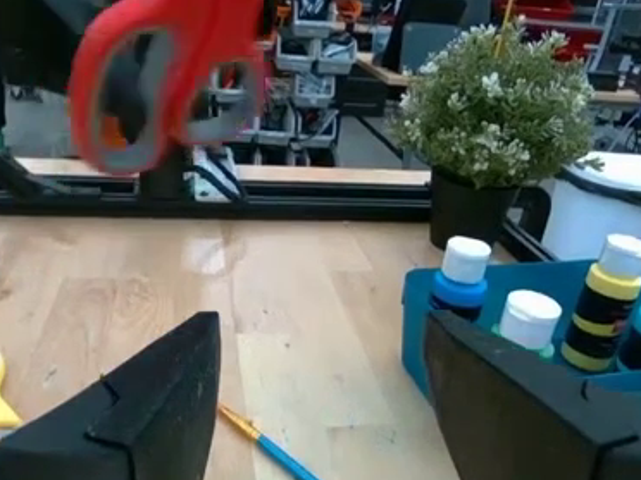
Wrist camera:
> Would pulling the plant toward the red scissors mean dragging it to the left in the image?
Yes
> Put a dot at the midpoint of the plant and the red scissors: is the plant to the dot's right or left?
Right
